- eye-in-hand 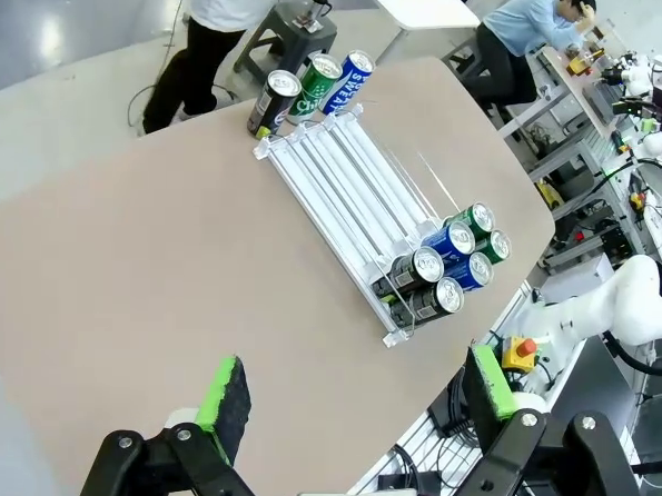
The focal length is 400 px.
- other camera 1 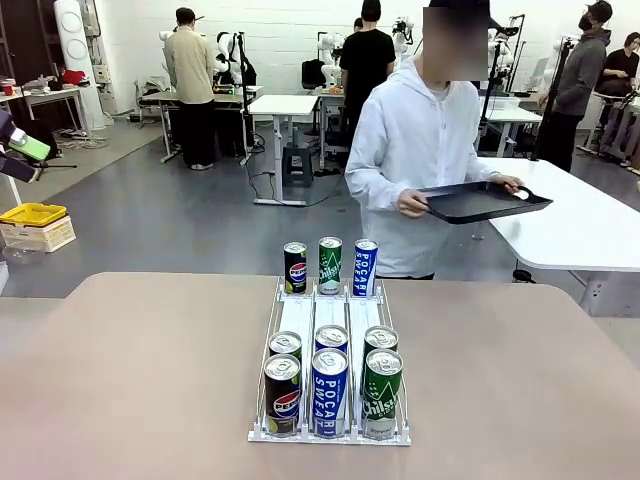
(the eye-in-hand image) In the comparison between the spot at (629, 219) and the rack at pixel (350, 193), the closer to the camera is the rack at pixel (350, 193).
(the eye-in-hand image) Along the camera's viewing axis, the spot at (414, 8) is 113 centimeters out.
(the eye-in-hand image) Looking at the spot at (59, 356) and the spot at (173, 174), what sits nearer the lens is the spot at (59, 356).
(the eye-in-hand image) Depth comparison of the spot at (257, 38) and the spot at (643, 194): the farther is the spot at (643, 194).
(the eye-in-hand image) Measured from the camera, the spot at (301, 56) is 162 centimeters away.
